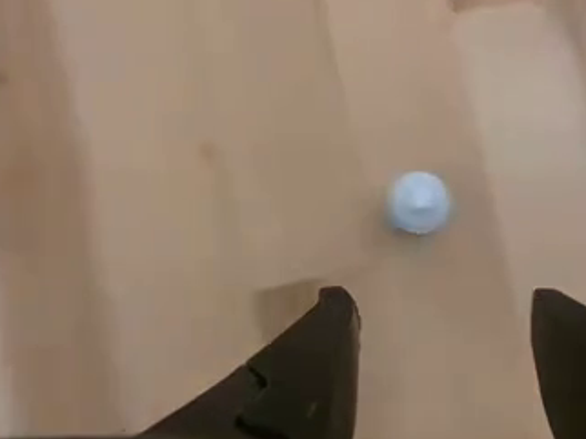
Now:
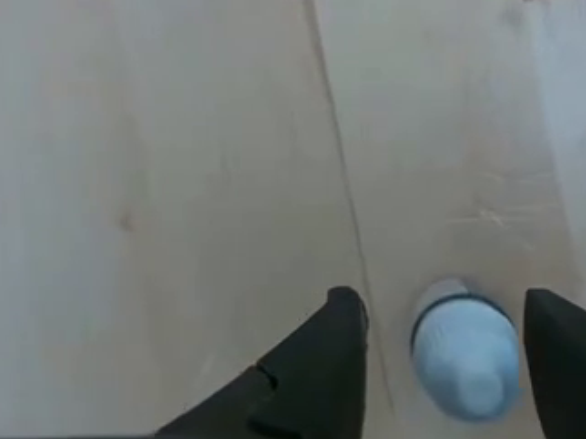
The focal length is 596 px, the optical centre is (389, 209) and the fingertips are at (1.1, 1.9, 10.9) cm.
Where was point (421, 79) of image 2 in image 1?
[392, 66]
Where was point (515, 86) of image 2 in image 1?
[451, 76]
